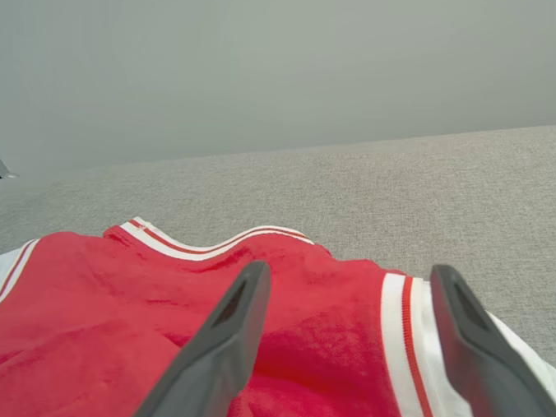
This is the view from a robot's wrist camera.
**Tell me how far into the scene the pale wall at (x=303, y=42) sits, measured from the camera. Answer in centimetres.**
57.3 cm

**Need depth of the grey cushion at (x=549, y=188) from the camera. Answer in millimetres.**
281 mm

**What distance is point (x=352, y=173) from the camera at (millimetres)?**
355 mm

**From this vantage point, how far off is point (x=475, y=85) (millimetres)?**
547 mm

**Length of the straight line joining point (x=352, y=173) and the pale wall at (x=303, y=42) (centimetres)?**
29.6 cm

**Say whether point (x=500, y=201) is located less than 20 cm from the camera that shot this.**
no

